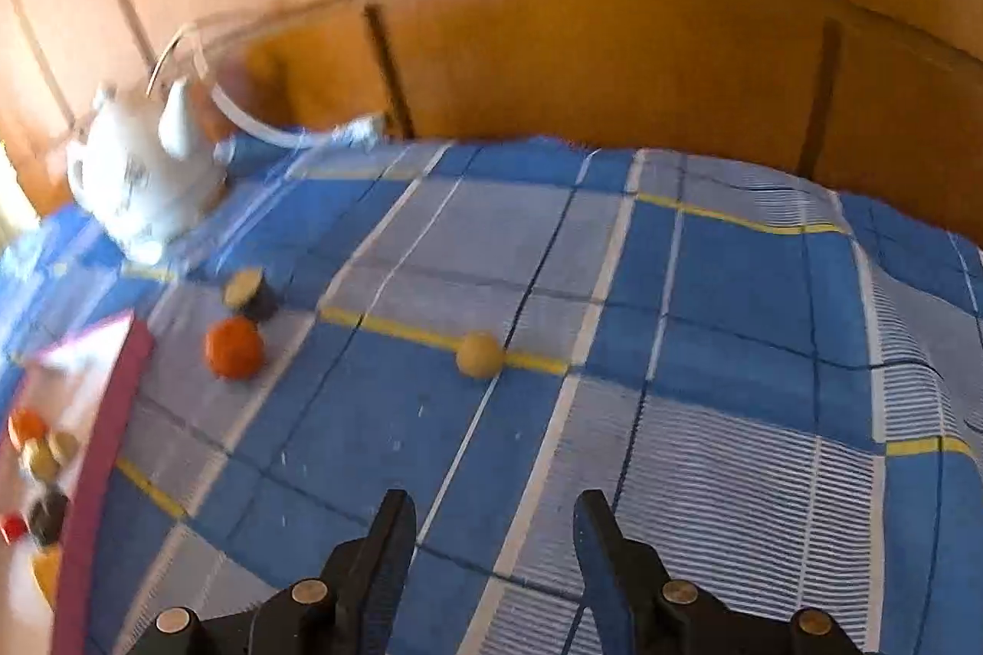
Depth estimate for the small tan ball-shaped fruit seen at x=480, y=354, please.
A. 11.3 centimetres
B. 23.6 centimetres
B. 23.6 centimetres
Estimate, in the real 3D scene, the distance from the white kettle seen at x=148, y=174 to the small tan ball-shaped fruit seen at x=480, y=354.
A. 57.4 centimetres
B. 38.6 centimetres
B. 38.6 centimetres
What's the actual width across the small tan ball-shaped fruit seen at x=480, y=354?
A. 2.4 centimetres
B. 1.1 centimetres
A. 2.4 centimetres
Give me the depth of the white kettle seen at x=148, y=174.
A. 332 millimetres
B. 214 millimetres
A. 332 millimetres
